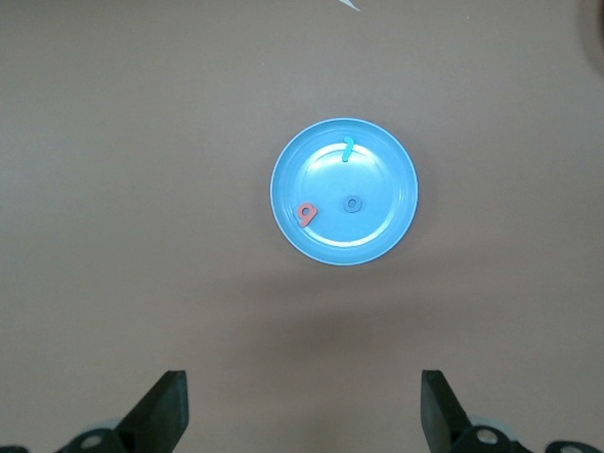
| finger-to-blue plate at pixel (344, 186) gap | 40.6 centimetres |
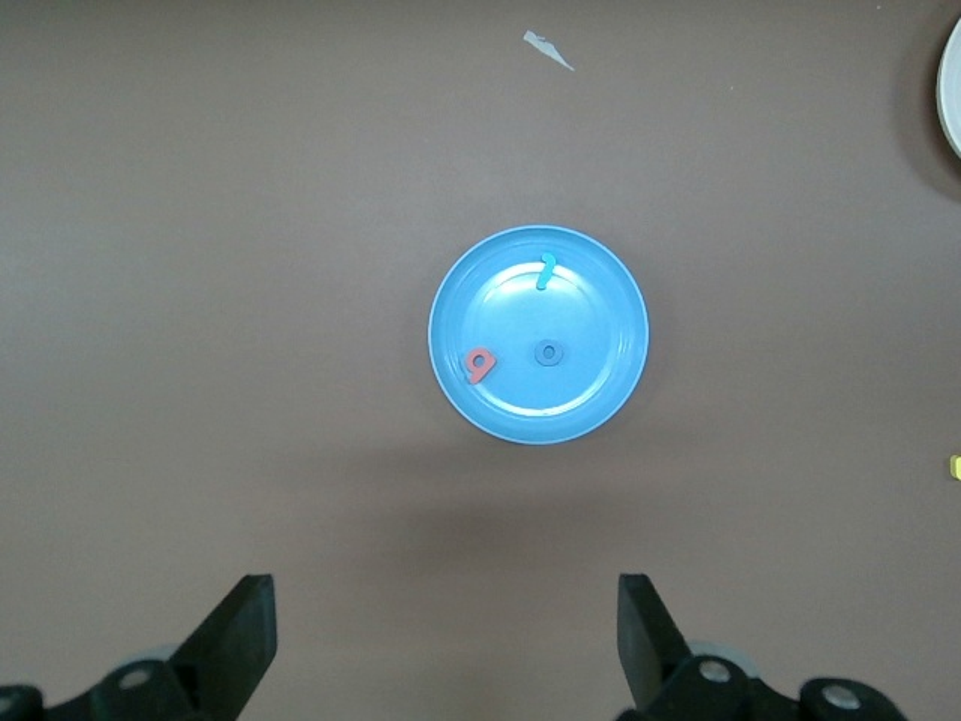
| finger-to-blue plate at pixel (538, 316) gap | 39.7 centimetres |
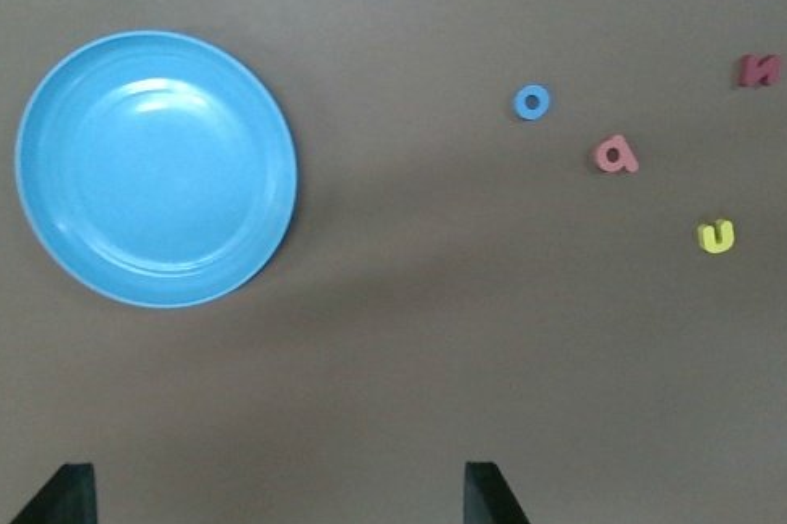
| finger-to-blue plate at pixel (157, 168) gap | 33.4 centimetres |
